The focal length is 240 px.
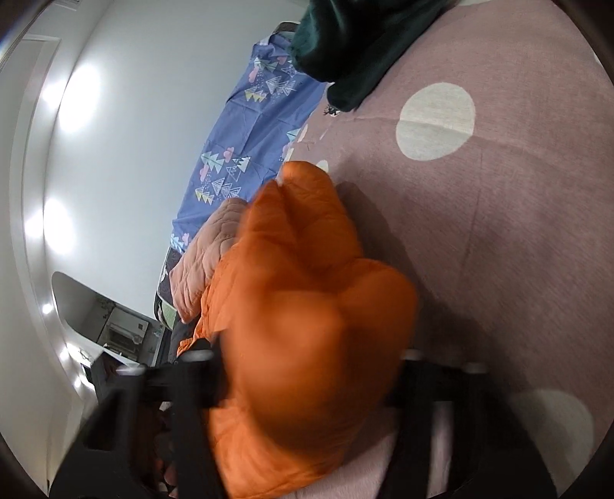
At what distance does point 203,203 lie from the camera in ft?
4.039

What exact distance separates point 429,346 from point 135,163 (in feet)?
5.664

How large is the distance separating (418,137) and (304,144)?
57.8cm

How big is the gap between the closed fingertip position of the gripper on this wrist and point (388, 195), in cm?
9.3

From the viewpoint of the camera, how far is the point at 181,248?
1.354 metres

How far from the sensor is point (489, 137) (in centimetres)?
8.1

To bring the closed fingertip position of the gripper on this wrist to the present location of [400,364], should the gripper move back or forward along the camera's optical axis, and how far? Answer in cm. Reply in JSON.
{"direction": "back", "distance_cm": 5.8}

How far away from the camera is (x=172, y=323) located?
159.8 centimetres

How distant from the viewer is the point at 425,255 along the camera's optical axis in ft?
0.348

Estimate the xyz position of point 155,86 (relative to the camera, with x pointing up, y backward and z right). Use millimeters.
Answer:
(1019, -982, -932)

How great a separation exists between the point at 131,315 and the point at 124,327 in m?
0.274

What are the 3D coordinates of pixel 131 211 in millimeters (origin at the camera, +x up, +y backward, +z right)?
(268, -1339, -1242)

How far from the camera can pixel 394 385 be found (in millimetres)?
68

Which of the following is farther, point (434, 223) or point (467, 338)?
point (434, 223)

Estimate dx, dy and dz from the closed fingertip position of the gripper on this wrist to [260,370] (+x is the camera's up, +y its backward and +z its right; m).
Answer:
(-0.001, 0.065, -0.015)

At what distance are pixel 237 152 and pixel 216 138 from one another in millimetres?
158

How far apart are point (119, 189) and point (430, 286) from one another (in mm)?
1836

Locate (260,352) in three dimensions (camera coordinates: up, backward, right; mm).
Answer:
(-32, -67, -14)

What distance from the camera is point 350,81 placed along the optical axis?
0.735 ft

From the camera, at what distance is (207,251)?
1.352 feet

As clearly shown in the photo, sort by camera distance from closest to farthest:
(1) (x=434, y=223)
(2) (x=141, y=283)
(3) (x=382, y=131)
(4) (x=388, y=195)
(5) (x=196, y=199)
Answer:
(1) (x=434, y=223) < (4) (x=388, y=195) < (3) (x=382, y=131) < (5) (x=196, y=199) < (2) (x=141, y=283)

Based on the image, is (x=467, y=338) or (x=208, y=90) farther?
(x=208, y=90)

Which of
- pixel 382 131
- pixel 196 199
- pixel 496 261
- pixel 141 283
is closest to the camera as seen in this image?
pixel 496 261

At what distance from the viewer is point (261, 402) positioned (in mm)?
61

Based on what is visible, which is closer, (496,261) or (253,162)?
(496,261)

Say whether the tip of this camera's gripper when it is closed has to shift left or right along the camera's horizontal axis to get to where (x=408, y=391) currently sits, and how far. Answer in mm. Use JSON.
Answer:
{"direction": "right", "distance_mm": 32}

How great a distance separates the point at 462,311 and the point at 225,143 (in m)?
1.272
